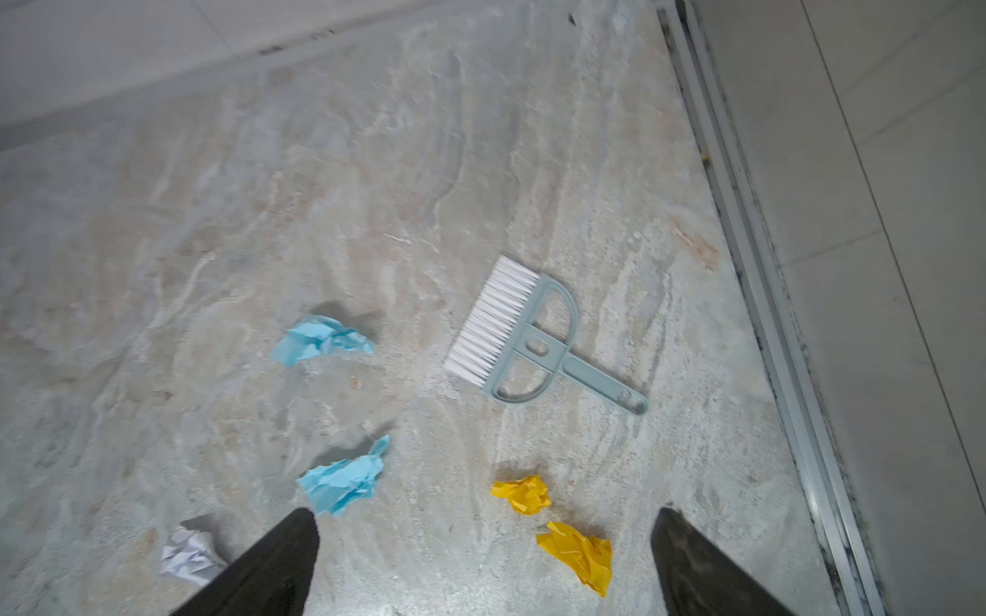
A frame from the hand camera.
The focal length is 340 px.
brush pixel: (512, 331)
